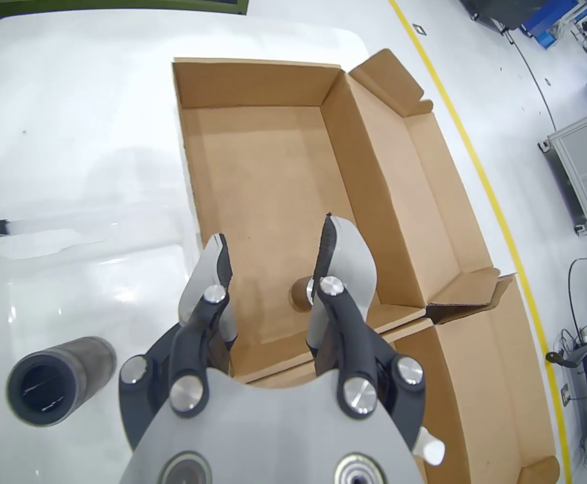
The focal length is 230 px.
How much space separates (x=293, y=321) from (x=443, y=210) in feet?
1.114

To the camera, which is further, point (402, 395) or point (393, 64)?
point (393, 64)

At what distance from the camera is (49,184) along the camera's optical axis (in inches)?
8.70

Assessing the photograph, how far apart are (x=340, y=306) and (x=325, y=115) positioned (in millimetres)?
337

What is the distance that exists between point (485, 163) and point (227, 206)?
81.30 inches

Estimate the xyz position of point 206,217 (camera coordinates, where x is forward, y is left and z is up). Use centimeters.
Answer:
(26.4, 10.3, 2.9)

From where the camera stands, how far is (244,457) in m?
0.047

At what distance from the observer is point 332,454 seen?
0.049 meters

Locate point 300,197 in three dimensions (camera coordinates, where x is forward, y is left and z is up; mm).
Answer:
(307, -7, 59)

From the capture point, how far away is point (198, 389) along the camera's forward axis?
0.185 feet

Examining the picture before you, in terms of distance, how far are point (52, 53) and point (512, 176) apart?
8.332ft

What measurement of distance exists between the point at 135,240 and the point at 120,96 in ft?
0.621

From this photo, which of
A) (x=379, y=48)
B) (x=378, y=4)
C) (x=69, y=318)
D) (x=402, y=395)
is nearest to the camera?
(x=402, y=395)

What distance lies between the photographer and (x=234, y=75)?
258 mm

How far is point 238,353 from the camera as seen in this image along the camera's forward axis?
237mm

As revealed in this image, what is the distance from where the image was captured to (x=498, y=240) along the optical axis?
4.780 feet

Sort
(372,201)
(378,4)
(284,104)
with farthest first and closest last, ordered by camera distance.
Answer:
(378,4), (284,104), (372,201)

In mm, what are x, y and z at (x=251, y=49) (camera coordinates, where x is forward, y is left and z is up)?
(338, 67, 301)

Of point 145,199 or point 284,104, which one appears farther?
point 284,104

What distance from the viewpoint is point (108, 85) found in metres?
0.261

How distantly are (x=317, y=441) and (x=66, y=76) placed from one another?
0.431m

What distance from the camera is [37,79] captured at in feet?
0.769

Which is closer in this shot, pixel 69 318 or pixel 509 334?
pixel 69 318
